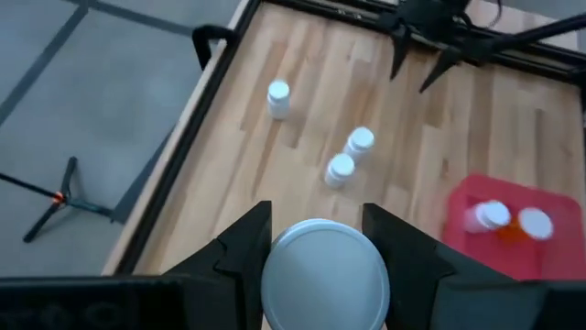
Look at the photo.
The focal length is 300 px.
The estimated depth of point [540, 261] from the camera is 49.5 centimeters.
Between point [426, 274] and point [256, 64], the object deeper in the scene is point [256, 64].
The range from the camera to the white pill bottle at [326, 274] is 7.9 centimeters.
